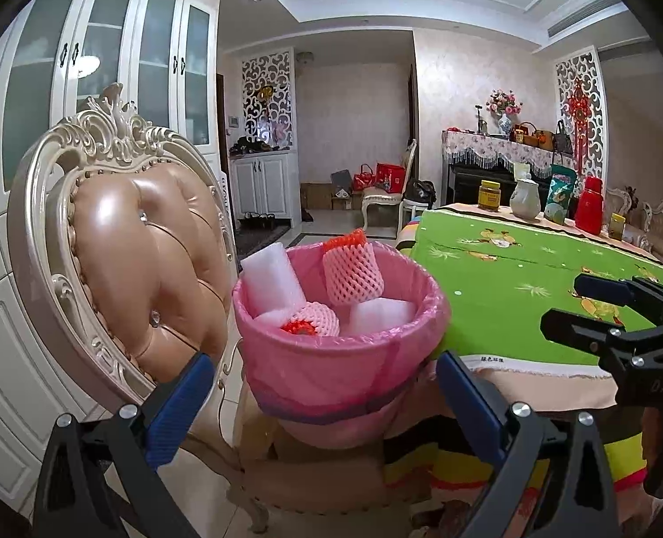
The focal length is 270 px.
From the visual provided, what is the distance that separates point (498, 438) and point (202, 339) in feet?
1.298

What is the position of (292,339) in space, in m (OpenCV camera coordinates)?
(-0.032, 0.059, 0.220)

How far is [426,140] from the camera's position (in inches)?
100.39

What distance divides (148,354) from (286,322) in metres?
0.175

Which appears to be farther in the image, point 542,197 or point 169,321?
point 542,197

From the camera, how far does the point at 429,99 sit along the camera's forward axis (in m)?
2.359

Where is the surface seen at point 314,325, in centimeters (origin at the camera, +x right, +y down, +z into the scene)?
(-1.8, 6.2, 29.4)

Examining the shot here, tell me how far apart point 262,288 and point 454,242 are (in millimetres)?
427

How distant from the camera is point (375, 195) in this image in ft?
9.497

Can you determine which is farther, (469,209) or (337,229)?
(337,229)

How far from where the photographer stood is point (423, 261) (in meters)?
0.451

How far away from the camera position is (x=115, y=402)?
176 mm

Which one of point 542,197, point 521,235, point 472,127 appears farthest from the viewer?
point 472,127

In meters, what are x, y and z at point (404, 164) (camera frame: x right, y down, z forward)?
(0.843, -1.207, 2.871)

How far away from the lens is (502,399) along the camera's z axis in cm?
7.3

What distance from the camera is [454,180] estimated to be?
2205mm

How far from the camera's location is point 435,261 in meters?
0.450

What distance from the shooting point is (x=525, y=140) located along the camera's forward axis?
2011 millimetres

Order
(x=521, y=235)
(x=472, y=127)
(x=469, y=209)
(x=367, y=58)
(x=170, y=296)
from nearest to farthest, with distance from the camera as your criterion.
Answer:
(x=170, y=296) < (x=521, y=235) < (x=469, y=209) < (x=472, y=127) < (x=367, y=58)

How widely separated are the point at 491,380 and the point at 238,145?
3641 mm

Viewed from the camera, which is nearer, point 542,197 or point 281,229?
point 542,197

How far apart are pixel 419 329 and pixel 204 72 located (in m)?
2.014

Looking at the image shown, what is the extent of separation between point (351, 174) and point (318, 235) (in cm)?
153.9
